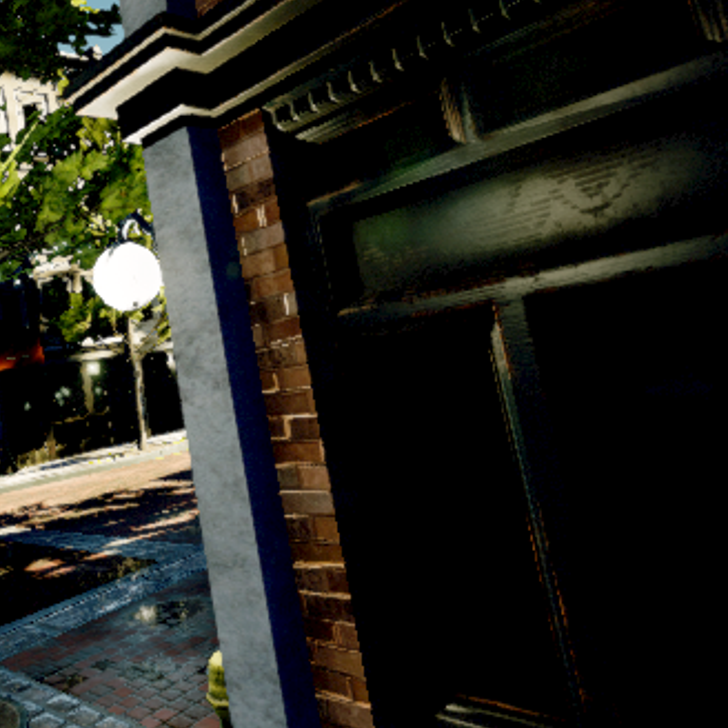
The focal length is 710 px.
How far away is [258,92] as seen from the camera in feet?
8.23

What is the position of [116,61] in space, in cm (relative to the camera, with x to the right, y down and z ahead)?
(-93, -114, 244)

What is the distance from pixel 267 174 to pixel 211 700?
2.14 metres

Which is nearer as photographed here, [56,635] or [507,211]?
[507,211]

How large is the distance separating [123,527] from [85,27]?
8.32 m

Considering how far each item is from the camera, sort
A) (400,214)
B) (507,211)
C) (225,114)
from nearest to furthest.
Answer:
(507,211), (400,214), (225,114)

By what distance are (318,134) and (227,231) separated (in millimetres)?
512

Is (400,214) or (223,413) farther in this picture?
(223,413)

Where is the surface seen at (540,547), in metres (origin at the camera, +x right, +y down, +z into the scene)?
(0.51, 0.52, 2.34)

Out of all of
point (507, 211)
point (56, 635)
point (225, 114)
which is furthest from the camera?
point (56, 635)

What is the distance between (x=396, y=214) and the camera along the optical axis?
8.14ft

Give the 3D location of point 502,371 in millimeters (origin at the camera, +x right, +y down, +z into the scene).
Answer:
(415, 4, 2310)

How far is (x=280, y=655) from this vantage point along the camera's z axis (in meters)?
2.66

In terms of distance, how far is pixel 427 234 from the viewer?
2419 mm

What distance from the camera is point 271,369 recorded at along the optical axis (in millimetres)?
2676

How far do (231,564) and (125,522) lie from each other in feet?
32.8

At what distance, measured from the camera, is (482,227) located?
90.3 inches

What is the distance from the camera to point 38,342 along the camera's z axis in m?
18.4

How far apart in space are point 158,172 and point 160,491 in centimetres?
1256

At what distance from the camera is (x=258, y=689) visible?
2.72 meters

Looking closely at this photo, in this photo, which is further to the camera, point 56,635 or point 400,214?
point 56,635

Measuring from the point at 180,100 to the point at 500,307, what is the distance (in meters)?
1.37

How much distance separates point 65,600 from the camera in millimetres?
7631
